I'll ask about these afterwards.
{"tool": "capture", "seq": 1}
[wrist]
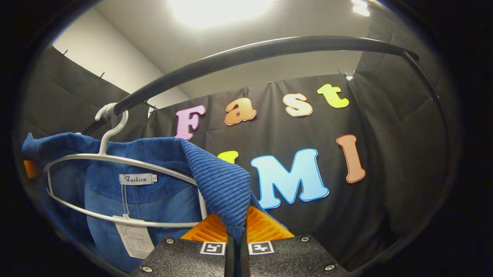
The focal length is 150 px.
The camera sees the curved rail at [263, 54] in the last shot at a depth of ten centimetres.
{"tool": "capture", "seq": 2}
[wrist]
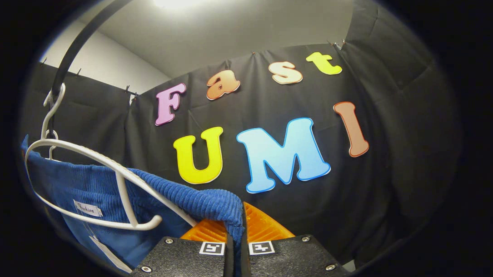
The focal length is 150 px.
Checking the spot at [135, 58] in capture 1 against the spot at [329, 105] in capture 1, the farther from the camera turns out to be the spot at [135, 58] in capture 1.
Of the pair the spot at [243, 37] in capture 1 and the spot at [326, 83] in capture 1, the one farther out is the spot at [243, 37] in capture 1.
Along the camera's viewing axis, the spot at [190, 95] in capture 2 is eighty-five centimetres out.
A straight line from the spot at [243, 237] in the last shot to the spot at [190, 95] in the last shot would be ninety-four centimetres long.
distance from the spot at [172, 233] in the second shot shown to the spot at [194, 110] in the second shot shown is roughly seventy-eight centimetres
